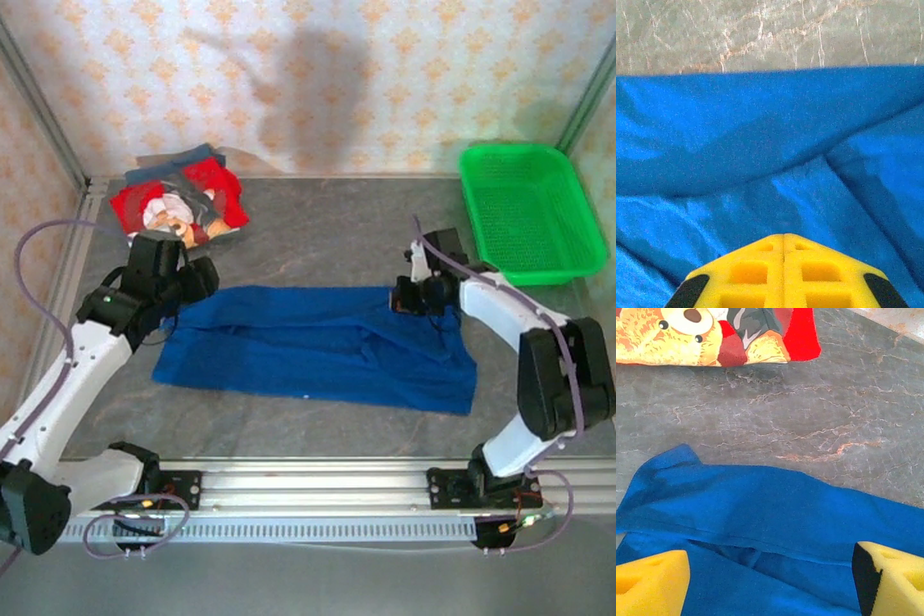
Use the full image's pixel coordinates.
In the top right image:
<question>Is the camera more than 0.08 meters away from the point at (x=894, y=73)?</question>
<answer>yes</answer>
<question>Is the camera more than 0.099 meters away from the point at (x=642, y=232)?</question>
<answer>yes</answer>
<question>Depth to the blue cloth at (x=738, y=135), please. Answer in meters.</question>
<answer>The estimated depth of the blue cloth at (x=738, y=135) from the camera is 0.165 meters.</answer>
